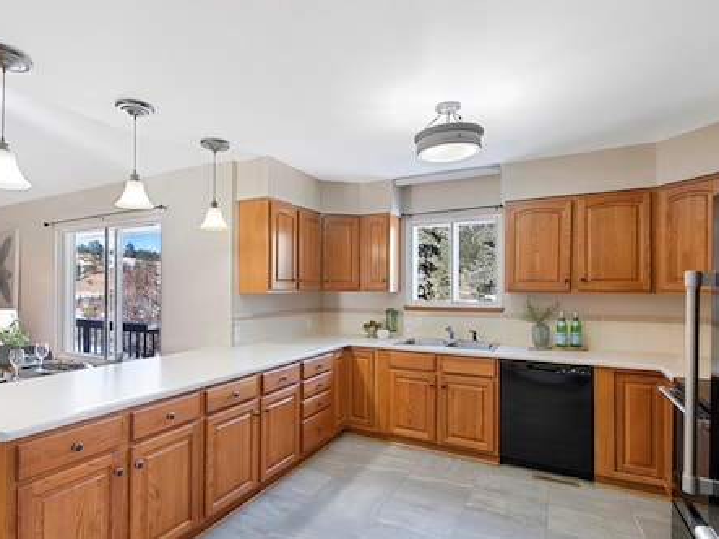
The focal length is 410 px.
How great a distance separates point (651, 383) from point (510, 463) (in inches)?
43.9

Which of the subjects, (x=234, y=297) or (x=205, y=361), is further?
(x=234, y=297)

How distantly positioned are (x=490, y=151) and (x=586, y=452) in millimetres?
2320

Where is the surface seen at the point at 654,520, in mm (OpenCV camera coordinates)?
(1735, 1499, 2635)

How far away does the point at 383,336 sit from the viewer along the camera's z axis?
410cm

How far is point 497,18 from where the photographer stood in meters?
1.74

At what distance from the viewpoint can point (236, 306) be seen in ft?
11.1

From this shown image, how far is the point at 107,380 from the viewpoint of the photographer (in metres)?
2.05

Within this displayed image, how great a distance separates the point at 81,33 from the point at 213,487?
2.33 meters

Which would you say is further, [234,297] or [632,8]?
[234,297]

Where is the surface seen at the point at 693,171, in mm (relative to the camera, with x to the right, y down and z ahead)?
(2249, -665, 3094)

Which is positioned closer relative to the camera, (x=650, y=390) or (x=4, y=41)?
(x=4, y=41)

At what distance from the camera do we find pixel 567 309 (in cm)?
371

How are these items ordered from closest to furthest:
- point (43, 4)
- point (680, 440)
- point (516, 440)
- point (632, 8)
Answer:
point (43, 4) → point (632, 8) → point (680, 440) → point (516, 440)

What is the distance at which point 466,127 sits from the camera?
2.42 metres

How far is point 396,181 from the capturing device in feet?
13.7

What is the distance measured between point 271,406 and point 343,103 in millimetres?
1999

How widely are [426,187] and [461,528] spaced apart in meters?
2.99

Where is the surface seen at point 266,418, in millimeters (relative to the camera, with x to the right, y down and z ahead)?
(-634, 995, 2692)

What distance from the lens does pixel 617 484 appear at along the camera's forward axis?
300 cm

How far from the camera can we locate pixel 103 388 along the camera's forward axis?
189 cm

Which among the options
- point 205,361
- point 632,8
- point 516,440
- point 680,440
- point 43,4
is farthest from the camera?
point 516,440

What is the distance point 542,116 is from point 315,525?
9.38 ft
